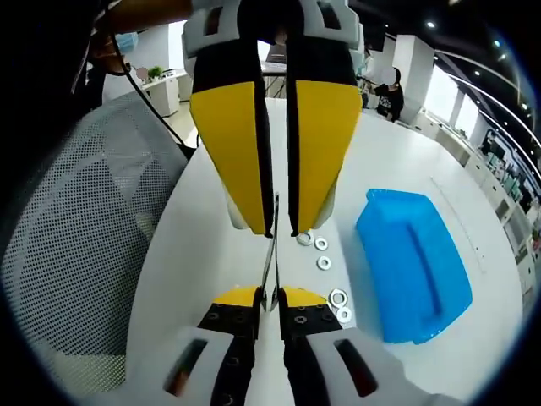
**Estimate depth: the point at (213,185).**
24.0 cm

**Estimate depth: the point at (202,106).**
4.4 cm

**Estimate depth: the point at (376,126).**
53.1 cm

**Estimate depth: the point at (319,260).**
17.3 cm

